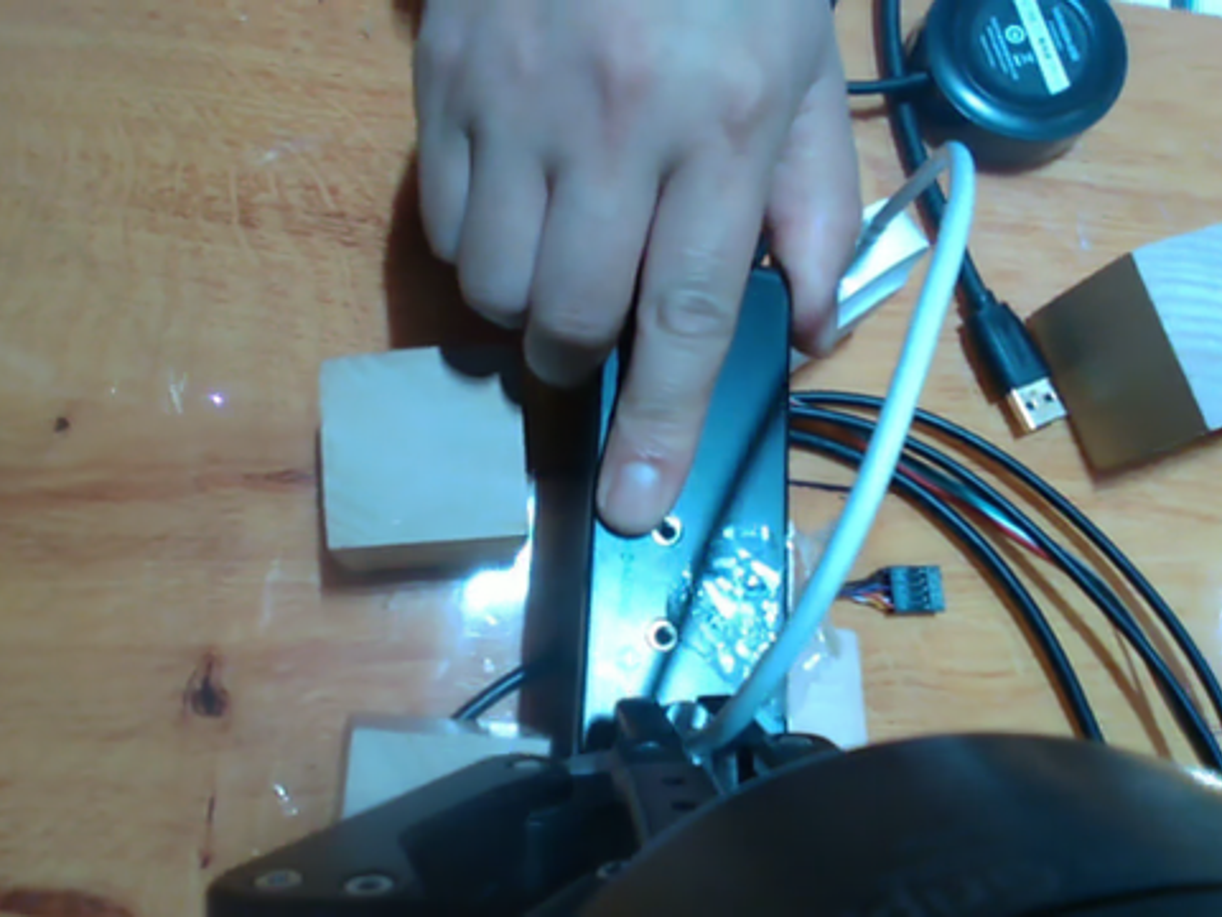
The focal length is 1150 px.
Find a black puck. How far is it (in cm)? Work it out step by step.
Location: (1024, 59)
Opposite edges: (933, 84), (1123, 84)
Span in the image = 1123 - 933 = 190 px
True span: about 5.7 cm
Depth = focal length * true span / span in the image = 1150 * 5.7 / 190 = 34.5 cm
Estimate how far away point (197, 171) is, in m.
0.34
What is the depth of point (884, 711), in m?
0.31
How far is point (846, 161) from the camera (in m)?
0.25
